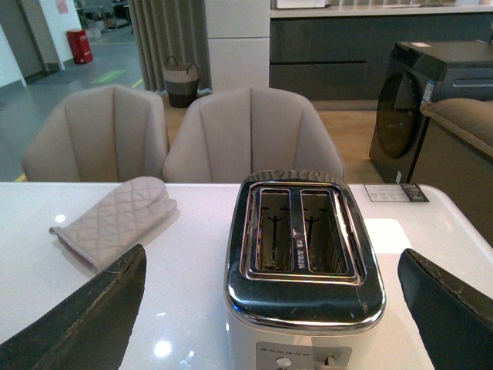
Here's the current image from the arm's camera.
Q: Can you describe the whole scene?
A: A toaster with a shiny metal top sits on a glossy white table, with a light quilted cloth to its left and dark gripper fingers at the lower corners of the view. Beige padded seats are on the far side of the table. Behind them are pale cabinets, a dark basket, a black front-loading machine with a round door, and a red object near a doorway.
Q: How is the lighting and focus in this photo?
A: Brightly lit, with the foreground mostly sharp and reflections on the tabletop.
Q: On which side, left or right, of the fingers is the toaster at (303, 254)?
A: Right for the toaster at (303, 254).
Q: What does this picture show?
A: A shiny two-slot toaster stands on a white table next to a quilted cloth, with beige padded seats behind the table.
